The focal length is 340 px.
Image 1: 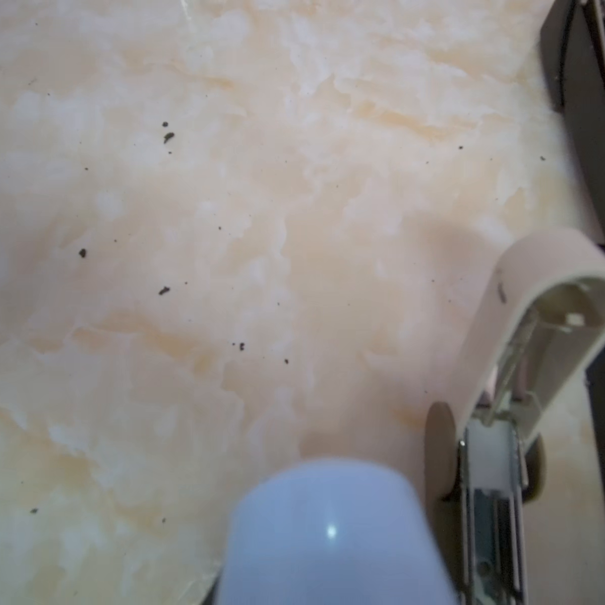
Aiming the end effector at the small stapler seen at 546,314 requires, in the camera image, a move up.
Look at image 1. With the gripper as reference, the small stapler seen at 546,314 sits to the right.
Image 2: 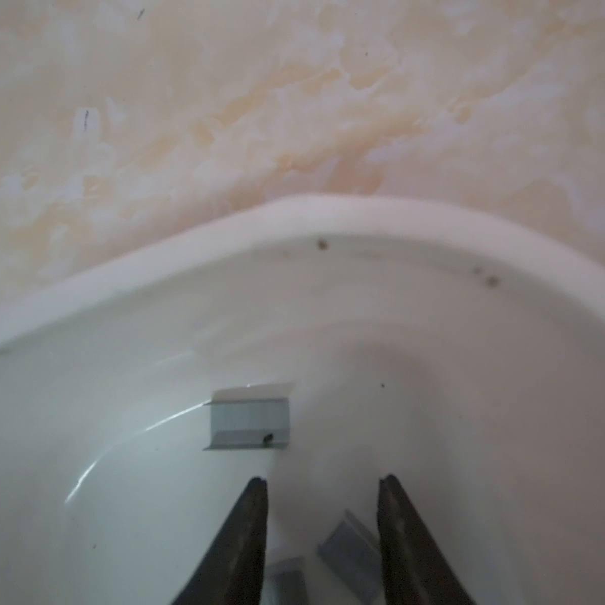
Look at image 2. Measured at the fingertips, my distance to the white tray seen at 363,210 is 8 cm.
